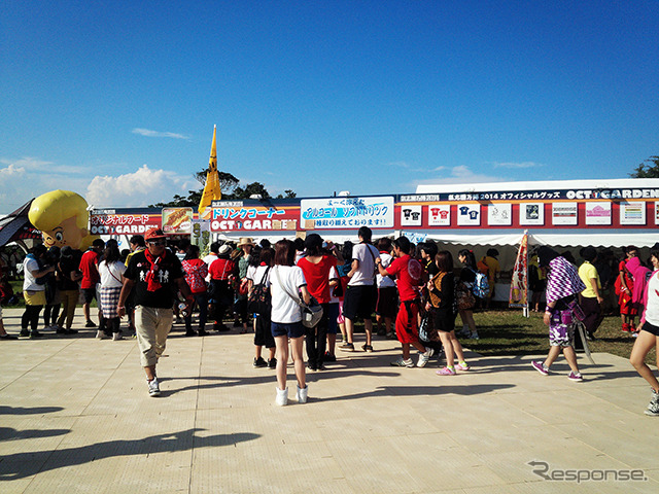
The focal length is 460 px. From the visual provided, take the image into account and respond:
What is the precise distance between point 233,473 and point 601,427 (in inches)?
135

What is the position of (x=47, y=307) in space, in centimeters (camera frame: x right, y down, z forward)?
(-571, 122, 938)

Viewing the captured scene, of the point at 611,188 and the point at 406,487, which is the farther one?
the point at 611,188

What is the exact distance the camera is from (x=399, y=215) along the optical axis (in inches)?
613

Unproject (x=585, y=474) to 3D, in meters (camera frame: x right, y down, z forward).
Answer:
(1.92, 1.71, 3.47)

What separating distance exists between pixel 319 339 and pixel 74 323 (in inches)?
282

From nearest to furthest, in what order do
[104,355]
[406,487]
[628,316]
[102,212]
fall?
[406,487] → [104,355] → [628,316] → [102,212]

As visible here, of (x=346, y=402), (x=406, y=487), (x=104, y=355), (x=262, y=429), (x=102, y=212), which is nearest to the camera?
(x=406, y=487)

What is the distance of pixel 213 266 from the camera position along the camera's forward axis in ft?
32.0

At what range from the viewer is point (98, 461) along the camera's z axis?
3639mm

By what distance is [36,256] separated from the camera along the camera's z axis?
8.83 metres

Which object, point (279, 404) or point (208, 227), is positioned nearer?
point (279, 404)

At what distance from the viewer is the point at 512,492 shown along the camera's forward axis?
3.22 metres

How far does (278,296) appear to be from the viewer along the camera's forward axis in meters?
4.93

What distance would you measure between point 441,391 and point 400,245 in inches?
82.7

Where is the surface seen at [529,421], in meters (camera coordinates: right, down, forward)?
(1.97, 1.71, 4.55)

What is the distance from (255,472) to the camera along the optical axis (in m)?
3.48

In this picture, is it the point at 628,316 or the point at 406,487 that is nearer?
the point at 406,487

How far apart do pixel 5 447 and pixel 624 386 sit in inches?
263

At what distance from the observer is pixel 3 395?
5.31 metres

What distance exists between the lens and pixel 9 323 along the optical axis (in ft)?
35.8

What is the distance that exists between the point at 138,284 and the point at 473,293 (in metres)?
6.36

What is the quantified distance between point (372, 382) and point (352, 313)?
67.2 inches
